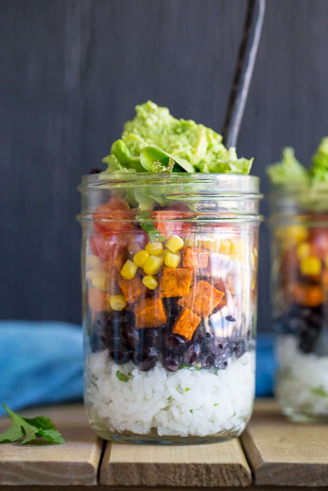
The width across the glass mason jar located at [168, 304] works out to 7.8 cm.
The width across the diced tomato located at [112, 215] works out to 1.8 cm.
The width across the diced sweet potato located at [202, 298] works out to 2.1 cm.
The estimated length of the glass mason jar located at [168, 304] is 12.2 cm.
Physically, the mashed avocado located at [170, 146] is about 6.5 cm in length.
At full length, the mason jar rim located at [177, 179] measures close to 8.0 cm.
